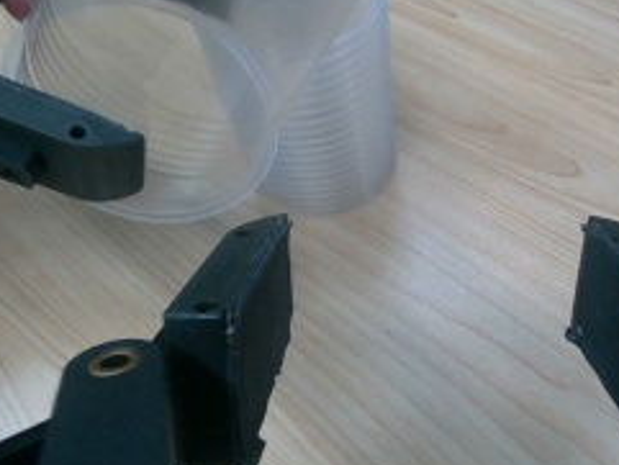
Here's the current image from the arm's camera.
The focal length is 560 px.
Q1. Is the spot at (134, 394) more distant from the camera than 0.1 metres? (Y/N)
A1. N

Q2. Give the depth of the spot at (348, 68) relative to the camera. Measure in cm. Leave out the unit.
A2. 19.3

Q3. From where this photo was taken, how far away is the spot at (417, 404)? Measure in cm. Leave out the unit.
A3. 20.3

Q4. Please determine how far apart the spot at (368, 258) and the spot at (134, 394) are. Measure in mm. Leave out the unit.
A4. 183

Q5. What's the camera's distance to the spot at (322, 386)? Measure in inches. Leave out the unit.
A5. 8.4

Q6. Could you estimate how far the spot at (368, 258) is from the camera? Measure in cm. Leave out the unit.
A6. 24.1

